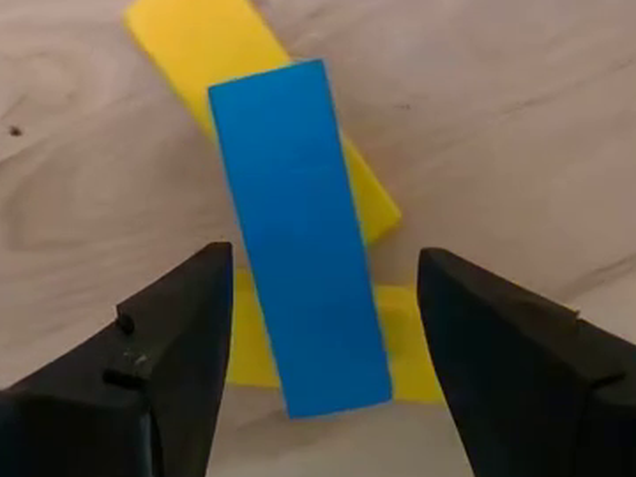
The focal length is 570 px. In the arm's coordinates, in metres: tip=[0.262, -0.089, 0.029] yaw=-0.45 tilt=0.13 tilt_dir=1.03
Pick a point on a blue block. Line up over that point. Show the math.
Blue block: pixel (299, 232)
Going straight down, the gripper lands at: (318, 259)
Error right in the picture ≈ -0.004 m
Error up in the picture ≈ 0.006 m
Picture right, in the arm's axes = (cos(yaw), sin(yaw)) = (cos(-0.45), sin(-0.45)) = (0.900, -0.435)
Picture up, in the arm's axes = (-sin(yaw), cos(yaw)) = (0.435, 0.900)
Move = error right × picture right + error up × picture up = -0.004 × (0.900, -0.435) + 0.006 × (0.435, 0.900) = (-0.001, 0.007) m
Target = tip + move = (0.262, -0.089) + (-0.001, 0.007) = (0.261, -0.082) m
Length of the move = √((-0.001)² + 0.007²) = 0.007 m
Already lined up (within 0.02 m)? 0.007 < 0.02, so yes
